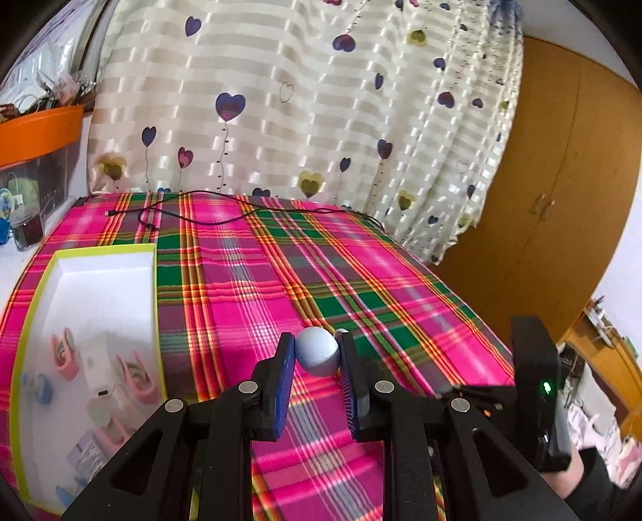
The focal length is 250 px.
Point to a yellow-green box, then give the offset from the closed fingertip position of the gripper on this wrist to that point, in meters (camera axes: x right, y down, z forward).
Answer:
[155, 305], offset (-0.148, -0.008, 0.057)

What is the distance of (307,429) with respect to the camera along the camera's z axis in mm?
177

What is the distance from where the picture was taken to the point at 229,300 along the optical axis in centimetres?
27.0

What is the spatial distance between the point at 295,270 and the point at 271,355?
0.157m

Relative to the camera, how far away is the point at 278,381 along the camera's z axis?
0.258 ft

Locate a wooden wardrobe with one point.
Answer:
(562,180)

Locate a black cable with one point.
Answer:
(209, 220)

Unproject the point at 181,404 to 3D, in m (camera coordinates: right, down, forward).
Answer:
(-0.044, 0.041, 0.062)

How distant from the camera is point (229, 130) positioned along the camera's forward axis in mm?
447

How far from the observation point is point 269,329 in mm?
256

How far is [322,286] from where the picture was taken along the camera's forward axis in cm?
34.9

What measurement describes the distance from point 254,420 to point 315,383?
16.4 cm

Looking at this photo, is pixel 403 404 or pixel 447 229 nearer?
pixel 403 404

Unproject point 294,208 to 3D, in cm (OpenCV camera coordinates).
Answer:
(-5.9, -16.1, 57.7)

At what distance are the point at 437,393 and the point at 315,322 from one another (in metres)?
0.170

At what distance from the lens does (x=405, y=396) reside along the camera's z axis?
0.228 ft

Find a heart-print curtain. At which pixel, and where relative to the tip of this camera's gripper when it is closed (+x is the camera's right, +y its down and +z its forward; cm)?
(301,100), offset (-4.3, -46.0, 36.2)

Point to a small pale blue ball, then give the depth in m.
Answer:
[317,352], 0.105 m

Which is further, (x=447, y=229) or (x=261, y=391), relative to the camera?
(x=447, y=229)

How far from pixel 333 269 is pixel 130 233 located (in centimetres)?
34.1

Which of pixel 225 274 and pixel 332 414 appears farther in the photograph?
pixel 225 274

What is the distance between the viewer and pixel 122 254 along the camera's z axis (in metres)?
0.230
